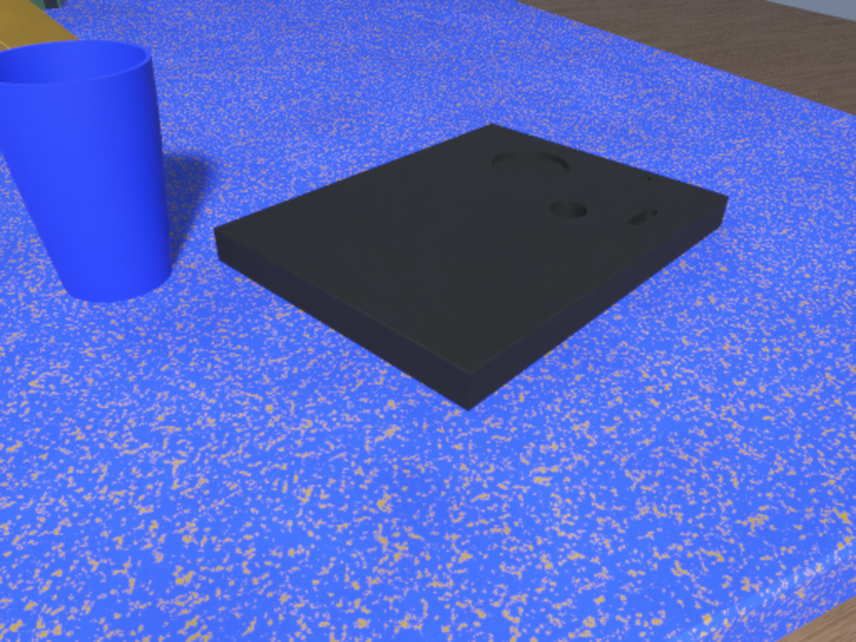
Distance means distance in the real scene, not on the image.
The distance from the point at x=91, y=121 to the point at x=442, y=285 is 128 mm.
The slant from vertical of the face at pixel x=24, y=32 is 55°.
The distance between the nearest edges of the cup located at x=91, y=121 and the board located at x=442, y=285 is 17 mm.
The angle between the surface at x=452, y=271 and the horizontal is 0°.
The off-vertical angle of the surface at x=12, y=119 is 4°.
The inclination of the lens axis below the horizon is 34°.
